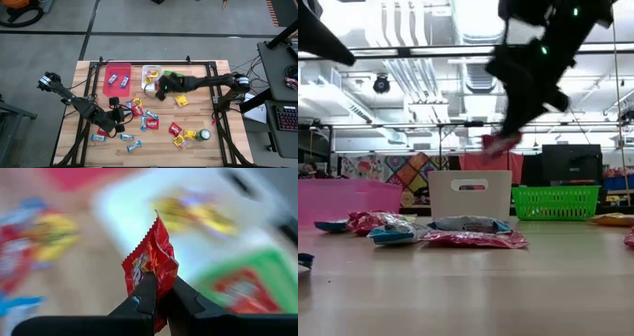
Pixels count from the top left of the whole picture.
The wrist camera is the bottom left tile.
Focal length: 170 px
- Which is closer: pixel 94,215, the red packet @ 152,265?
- the red packet @ 152,265
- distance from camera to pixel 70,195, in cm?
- roughly 27.8 centimetres
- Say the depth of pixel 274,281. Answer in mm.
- roughly 223 millimetres
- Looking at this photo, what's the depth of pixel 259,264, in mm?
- roughly 228 millimetres
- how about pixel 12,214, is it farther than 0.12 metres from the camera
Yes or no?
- yes
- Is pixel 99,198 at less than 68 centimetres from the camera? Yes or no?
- yes
